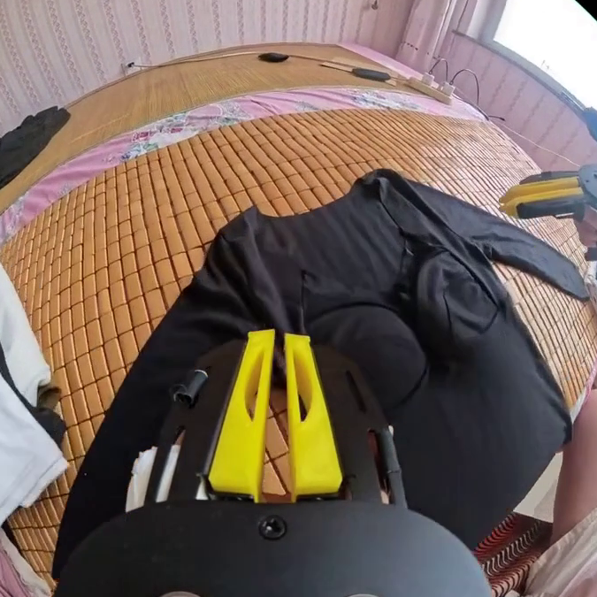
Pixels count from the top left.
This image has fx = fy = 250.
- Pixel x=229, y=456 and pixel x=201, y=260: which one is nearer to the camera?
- pixel x=229, y=456
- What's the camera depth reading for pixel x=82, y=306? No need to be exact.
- 252 mm
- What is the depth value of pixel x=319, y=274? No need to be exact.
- 296 mm
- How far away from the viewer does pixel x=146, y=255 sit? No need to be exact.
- 290 mm
